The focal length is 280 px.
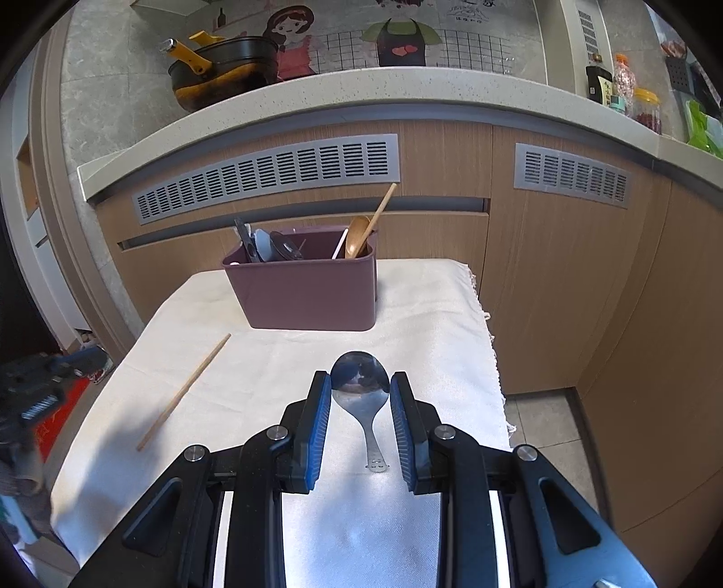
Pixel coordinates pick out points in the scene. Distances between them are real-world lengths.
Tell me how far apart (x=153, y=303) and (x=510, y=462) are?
0.853 m

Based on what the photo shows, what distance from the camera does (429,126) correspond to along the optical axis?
34.5 centimetres

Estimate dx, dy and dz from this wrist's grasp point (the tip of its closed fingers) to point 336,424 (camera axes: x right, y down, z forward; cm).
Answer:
(-2.2, 7.2, 11.2)

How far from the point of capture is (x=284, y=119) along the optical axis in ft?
1.171

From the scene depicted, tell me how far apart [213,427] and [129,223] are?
584 mm

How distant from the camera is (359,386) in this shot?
0.117 m

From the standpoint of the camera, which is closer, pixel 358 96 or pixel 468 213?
pixel 358 96

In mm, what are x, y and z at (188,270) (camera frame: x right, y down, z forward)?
(-396, -84, 552)

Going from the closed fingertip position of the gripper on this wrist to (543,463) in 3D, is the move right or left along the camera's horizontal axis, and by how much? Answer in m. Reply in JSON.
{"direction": "right", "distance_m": 0.049}

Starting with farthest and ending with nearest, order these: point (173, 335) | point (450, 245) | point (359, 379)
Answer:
point (450, 245) > point (173, 335) > point (359, 379)

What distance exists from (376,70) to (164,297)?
0.705 m

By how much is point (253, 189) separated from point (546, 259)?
21.74 inches

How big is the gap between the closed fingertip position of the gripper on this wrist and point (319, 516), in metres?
0.138

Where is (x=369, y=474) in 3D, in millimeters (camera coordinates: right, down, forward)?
(8, 136, 199)

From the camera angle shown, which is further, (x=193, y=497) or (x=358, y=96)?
(x=358, y=96)

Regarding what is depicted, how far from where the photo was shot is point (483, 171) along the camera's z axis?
372 millimetres

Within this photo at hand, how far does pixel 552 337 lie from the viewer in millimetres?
545

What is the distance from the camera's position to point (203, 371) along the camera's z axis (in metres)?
0.305

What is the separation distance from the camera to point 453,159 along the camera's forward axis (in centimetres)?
37.0

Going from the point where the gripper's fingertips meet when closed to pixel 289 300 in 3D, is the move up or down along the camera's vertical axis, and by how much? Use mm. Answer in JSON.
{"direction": "up", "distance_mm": 44}

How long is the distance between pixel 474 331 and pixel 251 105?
1.495ft

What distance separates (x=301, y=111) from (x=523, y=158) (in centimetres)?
35.4

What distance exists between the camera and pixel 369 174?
15.86 inches

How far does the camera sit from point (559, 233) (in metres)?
0.405

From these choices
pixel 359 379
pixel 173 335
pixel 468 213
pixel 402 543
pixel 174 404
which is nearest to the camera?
pixel 359 379

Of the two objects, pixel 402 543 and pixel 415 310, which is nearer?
pixel 402 543

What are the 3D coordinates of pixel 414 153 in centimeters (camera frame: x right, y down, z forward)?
(8.3, -23.5, 37.4)
